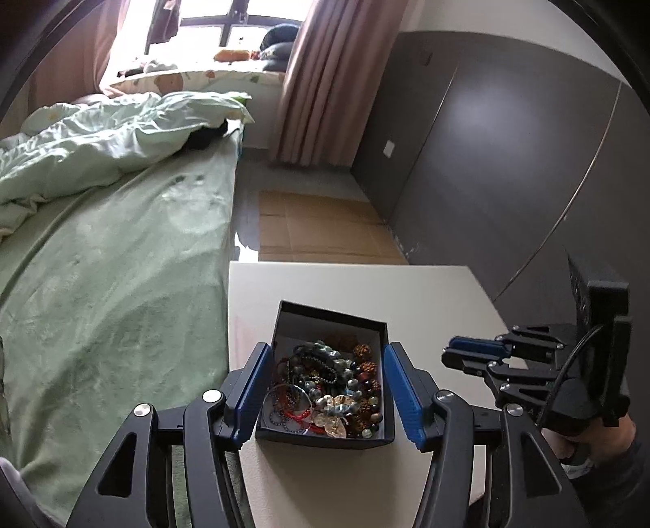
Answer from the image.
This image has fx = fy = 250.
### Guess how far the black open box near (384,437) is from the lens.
16 cm.

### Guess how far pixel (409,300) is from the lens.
34 cm.

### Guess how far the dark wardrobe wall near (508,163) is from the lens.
59 cm.

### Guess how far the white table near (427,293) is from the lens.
36 cm.

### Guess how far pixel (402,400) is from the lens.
9 cm.

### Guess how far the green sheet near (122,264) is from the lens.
25 cm.

